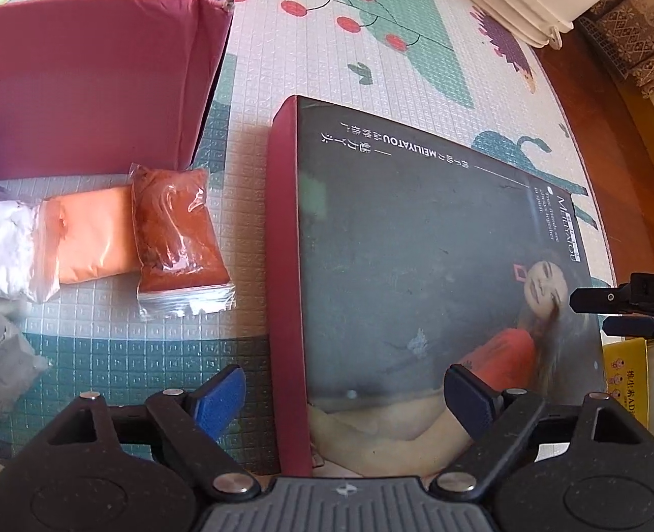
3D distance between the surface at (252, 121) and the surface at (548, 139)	38 centimeters
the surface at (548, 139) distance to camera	40 centimeters
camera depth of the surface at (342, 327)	17 centimeters
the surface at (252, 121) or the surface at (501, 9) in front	The surface at (252, 121)
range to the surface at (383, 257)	19 centimeters
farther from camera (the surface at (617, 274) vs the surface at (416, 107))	The surface at (617, 274)
